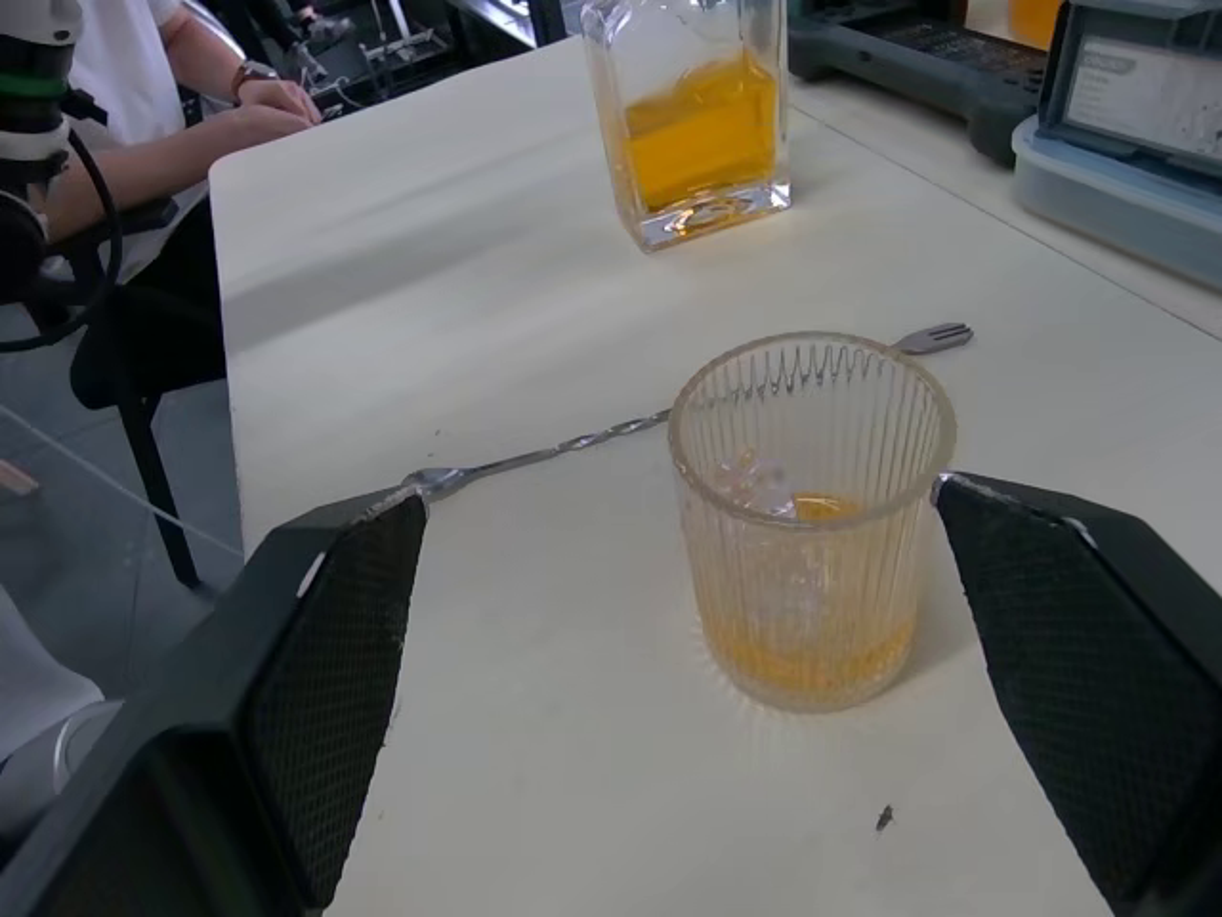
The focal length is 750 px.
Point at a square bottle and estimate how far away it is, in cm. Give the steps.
Location: (692, 119)
Edges: (602, 126), (785, 119)
Size in pixels = sqrt((785 - 602)**2 + (126 - 119)**2) = 183 px
Physical size ~ 9.5 cm
Distance from the camera = focal length * physical size / size in pixels = 750 * 9.5 / 183 = 38.9 cm
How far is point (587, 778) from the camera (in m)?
0.22
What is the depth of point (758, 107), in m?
0.38
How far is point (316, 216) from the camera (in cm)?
50.8
